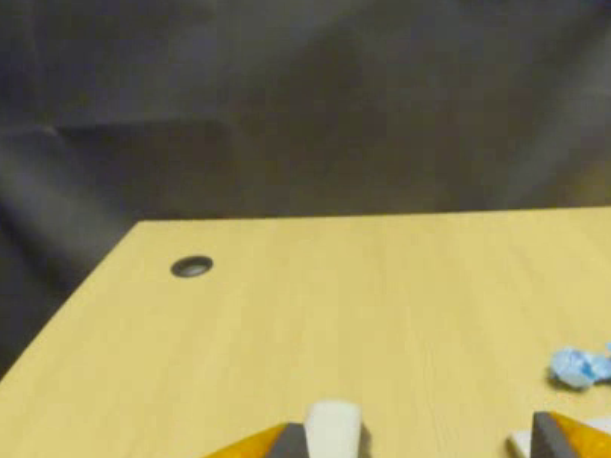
Between point x=132, y=281 and point x=275, y=155, what's the distance in metres?
About 0.342 metres apart.
From where the camera stands, is point x=511, y=135 or point x=93, y=235 closer?
That's point x=511, y=135.
Is point x=275, y=155 farther from the camera than point x=132, y=281? (Y/N)
Y
Find the distance between point x=169, y=446 and the camera. [metres]
About 0.343 metres.
